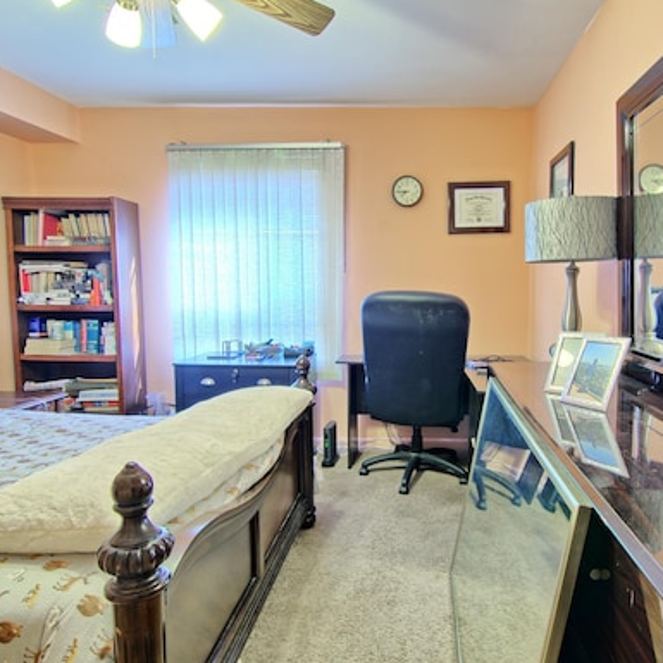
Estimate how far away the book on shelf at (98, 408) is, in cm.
348.4
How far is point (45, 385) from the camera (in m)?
3.393
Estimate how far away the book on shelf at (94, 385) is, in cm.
351.1
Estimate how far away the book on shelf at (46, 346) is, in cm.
351.8
